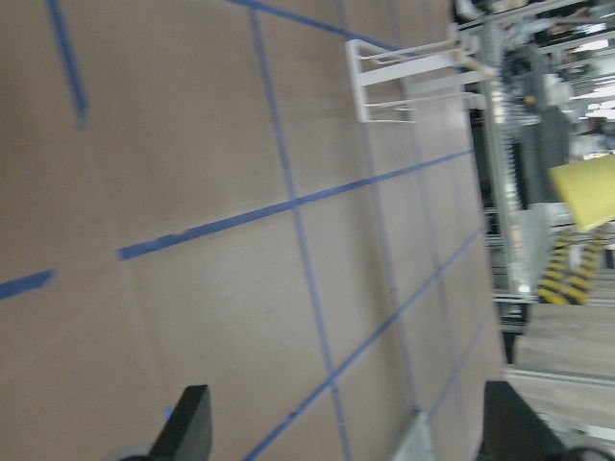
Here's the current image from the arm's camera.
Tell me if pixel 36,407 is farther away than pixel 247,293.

nope

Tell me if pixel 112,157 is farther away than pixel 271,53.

nope

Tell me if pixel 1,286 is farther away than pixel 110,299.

nope

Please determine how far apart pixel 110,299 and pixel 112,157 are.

0.118 m

